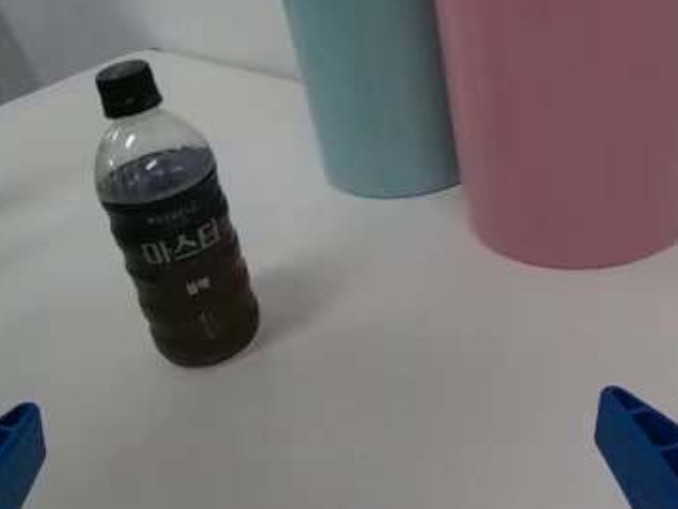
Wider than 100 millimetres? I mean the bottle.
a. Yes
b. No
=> b.
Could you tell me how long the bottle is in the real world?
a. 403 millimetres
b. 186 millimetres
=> b.
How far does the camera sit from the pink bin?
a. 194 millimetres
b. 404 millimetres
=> b.
